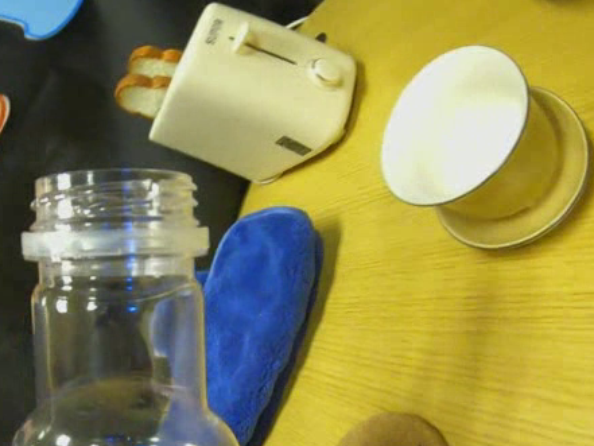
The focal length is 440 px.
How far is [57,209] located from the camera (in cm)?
7.2

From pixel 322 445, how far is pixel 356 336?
82mm

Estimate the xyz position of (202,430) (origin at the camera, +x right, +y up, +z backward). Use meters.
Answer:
(-0.018, -0.050, -0.080)

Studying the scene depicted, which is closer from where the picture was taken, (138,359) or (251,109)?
(138,359)

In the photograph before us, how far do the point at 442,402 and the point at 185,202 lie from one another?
17.1 cm

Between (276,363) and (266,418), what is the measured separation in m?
0.053

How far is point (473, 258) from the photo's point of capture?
8.71 inches

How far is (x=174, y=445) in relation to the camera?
0.241ft

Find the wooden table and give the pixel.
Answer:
(551, 356)

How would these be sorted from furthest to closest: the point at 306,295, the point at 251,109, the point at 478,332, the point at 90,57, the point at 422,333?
the point at 90,57
the point at 251,109
the point at 306,295
the point at 422,333
the point at 478,332

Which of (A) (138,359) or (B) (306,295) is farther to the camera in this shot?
(B) (306,295)

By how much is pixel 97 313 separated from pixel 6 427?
1.652 ft

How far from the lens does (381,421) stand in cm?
21.0

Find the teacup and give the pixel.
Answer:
(476,144)

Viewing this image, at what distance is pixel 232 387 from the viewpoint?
30.5 cm

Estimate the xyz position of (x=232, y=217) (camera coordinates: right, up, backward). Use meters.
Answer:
(-0.092, 0.009, -0.615)

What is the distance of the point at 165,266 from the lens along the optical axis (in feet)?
0.261

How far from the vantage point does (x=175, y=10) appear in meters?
0.623

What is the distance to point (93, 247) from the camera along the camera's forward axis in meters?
0.072
